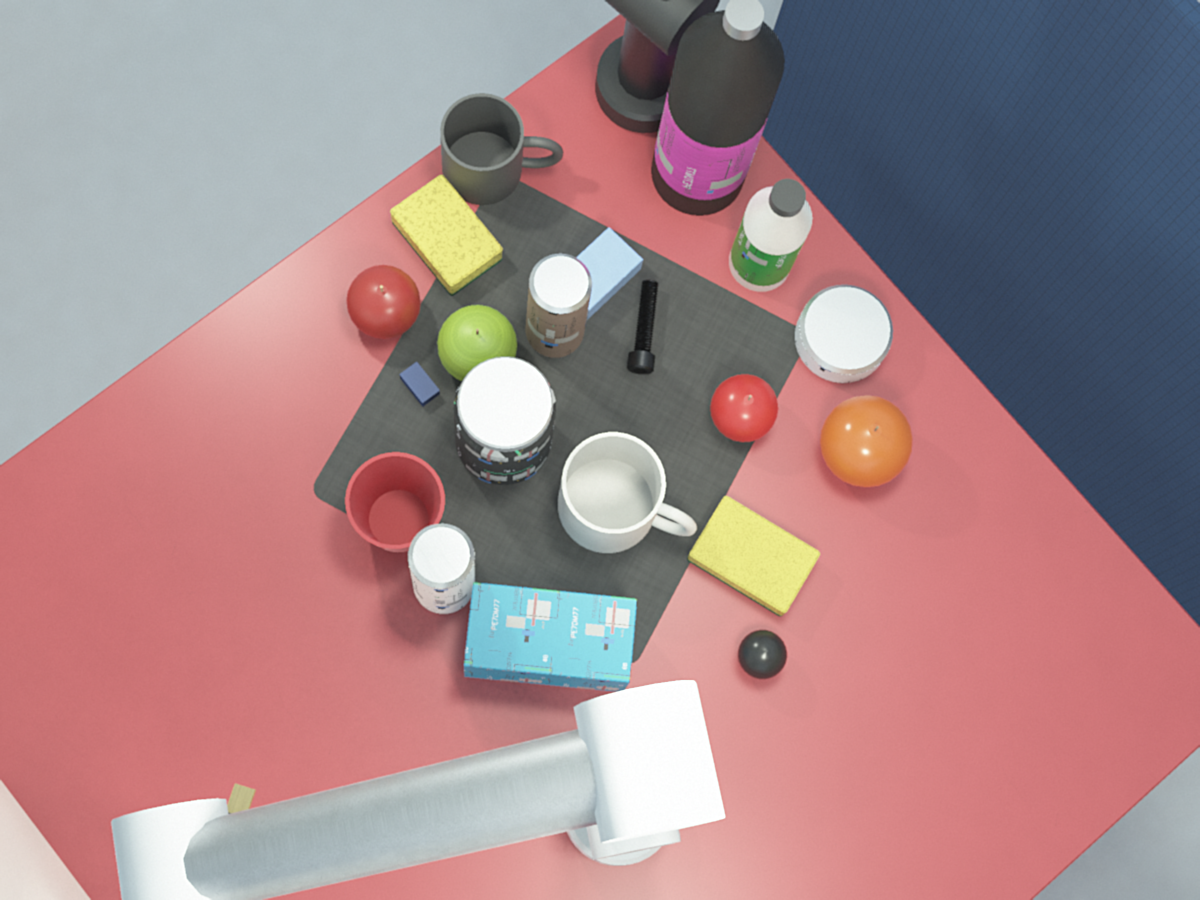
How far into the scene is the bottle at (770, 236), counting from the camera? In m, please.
1.58 m.
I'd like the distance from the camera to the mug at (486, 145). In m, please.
That's 1.71 m.
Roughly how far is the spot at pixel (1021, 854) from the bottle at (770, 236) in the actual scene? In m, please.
Straight line: 0.57 m.
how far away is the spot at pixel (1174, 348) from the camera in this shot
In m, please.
That's 1.91 m.
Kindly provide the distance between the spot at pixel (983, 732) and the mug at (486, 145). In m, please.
Straight line: 0.69 m.
